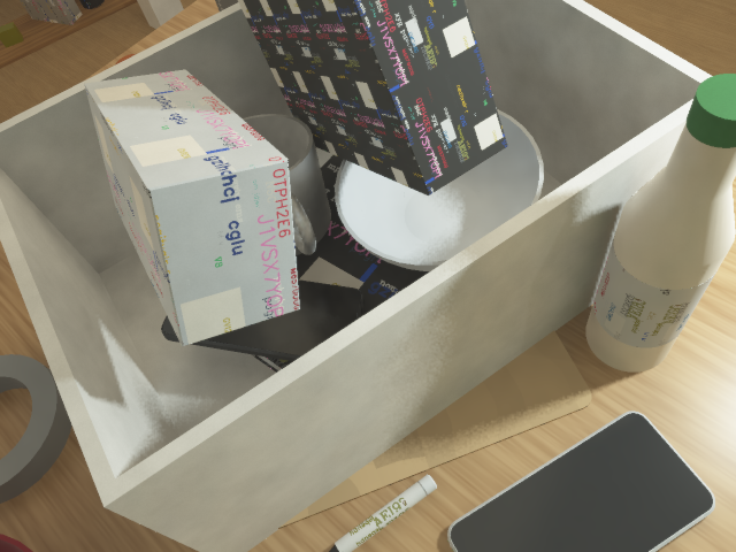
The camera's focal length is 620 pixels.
Relative to the camera, the phone at pixel column 593, row 498 sits at a depth of 40.3 cm.
Between the box at pixel column 198, row 201 and pixel column 113, row 4, the object deeper in the scene is pixel column 113, row 4.
Seen from the camera, pixel column 320, row 380 lies at a depth of 31.4 cm.
